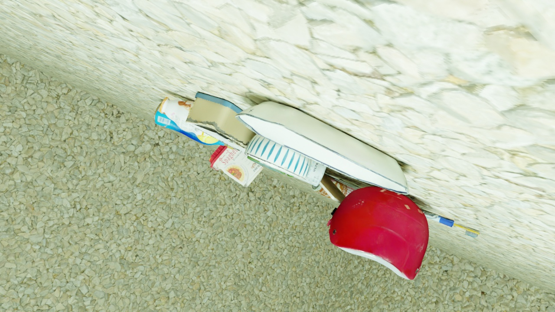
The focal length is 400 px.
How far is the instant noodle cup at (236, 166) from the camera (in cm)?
113.1
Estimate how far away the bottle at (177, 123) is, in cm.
103.4
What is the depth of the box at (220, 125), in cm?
71.9
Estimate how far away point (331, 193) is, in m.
1.105
